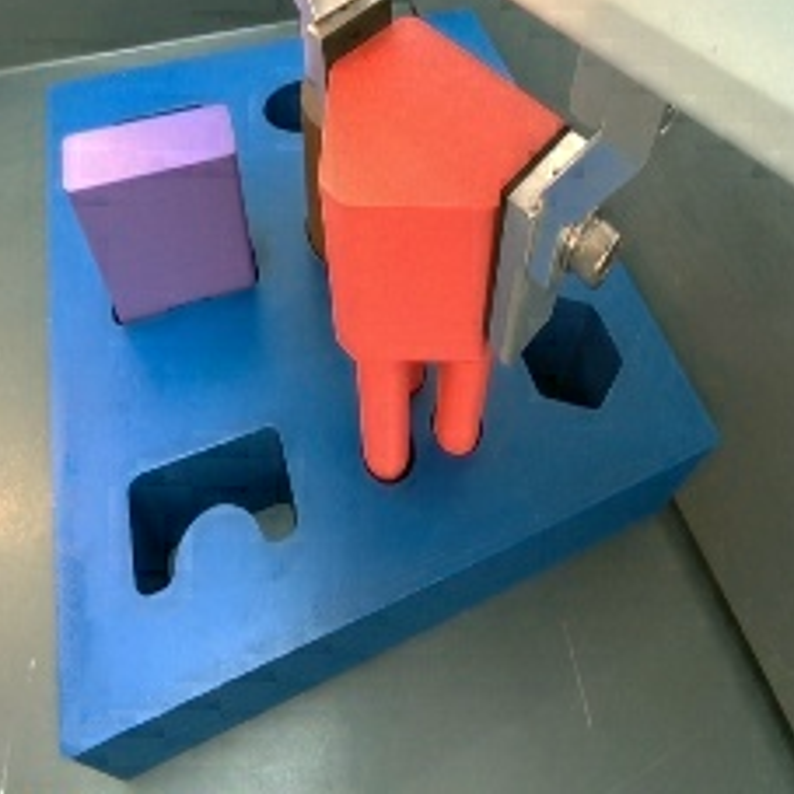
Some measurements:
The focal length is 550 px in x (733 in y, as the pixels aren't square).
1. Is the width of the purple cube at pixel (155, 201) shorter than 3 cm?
no
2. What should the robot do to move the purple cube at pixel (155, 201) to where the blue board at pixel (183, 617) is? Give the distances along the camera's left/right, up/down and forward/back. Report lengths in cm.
right by 1.6 cm, then down by 9.7 cm, then back by 1.6 cm
